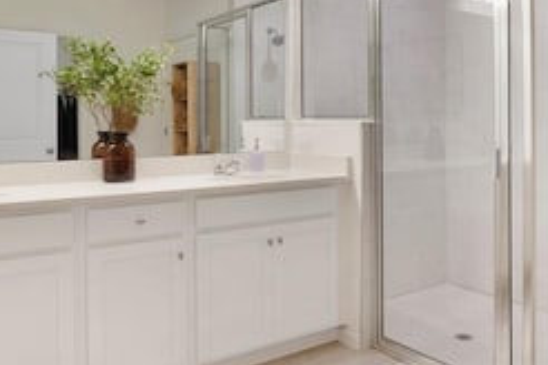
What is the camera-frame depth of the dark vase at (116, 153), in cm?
273.2
